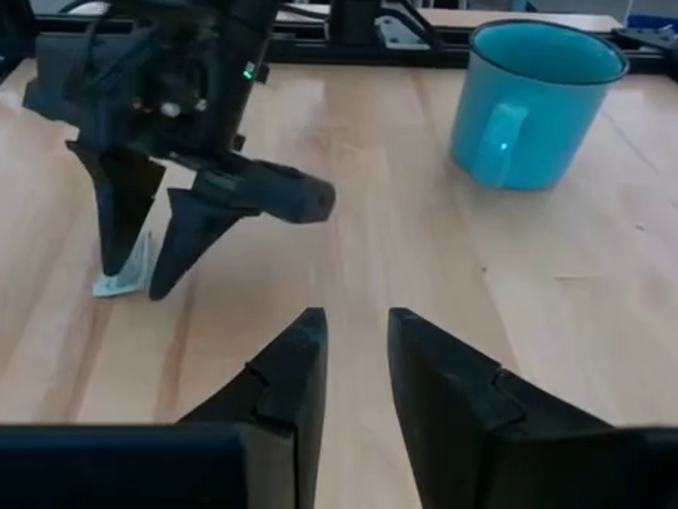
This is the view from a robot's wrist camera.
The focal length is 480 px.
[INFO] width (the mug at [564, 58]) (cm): 9.3
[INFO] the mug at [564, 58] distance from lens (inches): 14.5
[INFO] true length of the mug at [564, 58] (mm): 132
